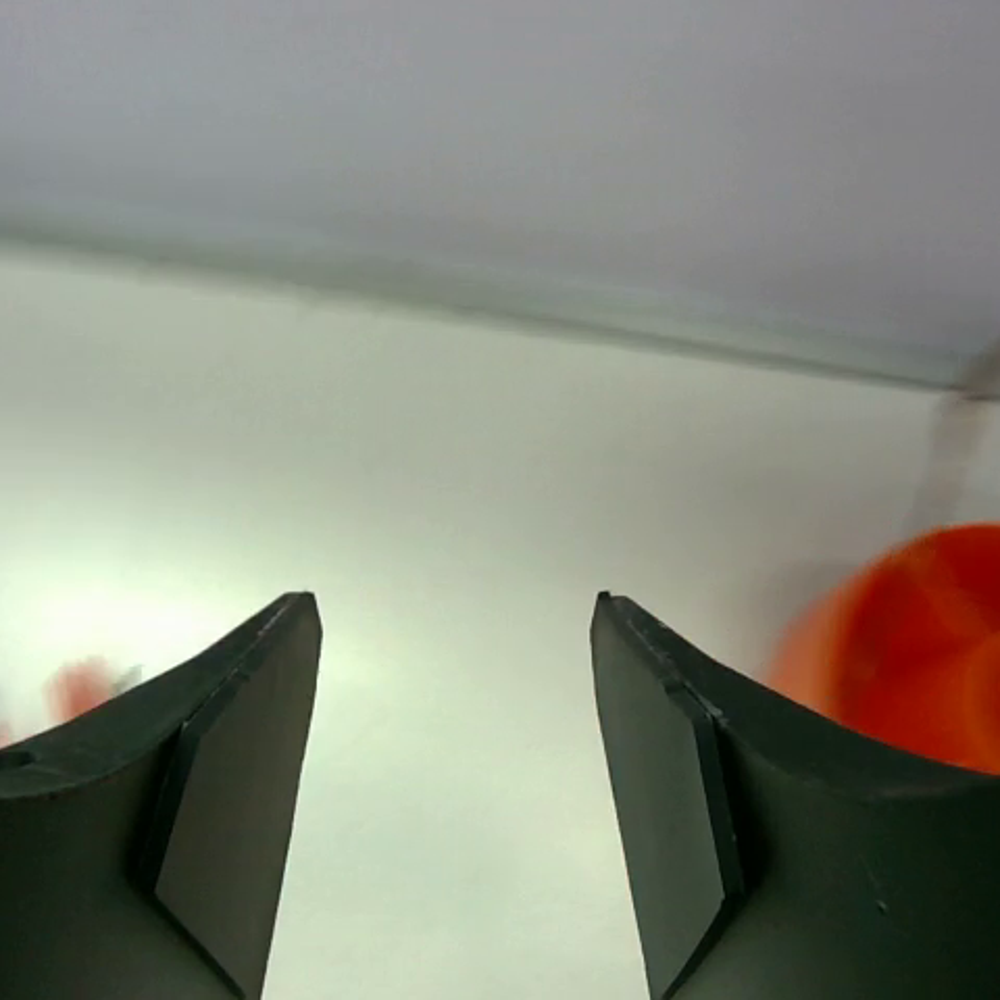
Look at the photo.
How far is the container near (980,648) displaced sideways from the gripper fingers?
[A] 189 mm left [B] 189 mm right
[B]
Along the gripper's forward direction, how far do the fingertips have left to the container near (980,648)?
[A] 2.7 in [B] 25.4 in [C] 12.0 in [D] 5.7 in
[A]
